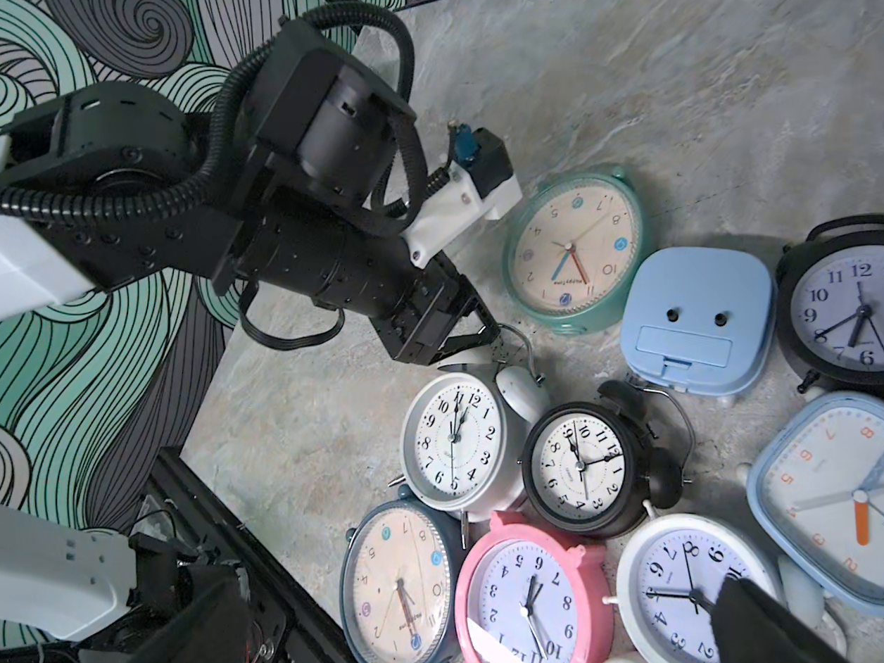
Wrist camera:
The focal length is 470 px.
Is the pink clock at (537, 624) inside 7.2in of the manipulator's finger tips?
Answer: no
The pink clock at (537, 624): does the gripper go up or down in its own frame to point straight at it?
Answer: down
